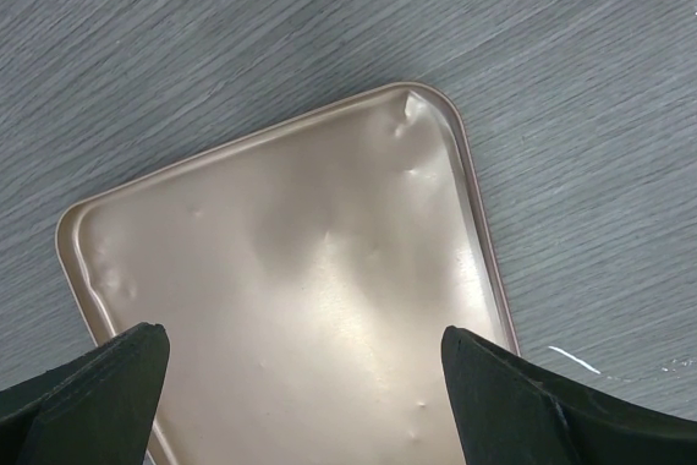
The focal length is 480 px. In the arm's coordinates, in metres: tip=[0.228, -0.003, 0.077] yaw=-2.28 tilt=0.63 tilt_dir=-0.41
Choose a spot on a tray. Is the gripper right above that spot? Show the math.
Tray: pixel (306, 257)
Going straight down, the gripper lands at: (335, 278)
Offset right in the image: about -0.013 m
Offset up in the image: about 0.009 m
Image right, in the arm's axes = (cos(yaw), sin(yaw)) = (cos(-2.28), sin(-2.28)) = (-0.651, -0.759)
Image up, in the arm's axes = (-sin(yaw), cos(yaw)) = (0.759, -0.651)
Move = offset right * image right + offset up * image up = -0.013 * (-0.651, -0.759) + 0.009 * (0.759, -0.651) = (0.015, 0.004) m
Goal = tip + move = (0.228, -0.003) + (0.015, 0.004) = (0.243, 0.001) m
Distance to move = sqrt(0.015^2 + 0.004^2) = 0.016 m
Lined up (within 0.02 m)? 0.016 < 0.02, so yes
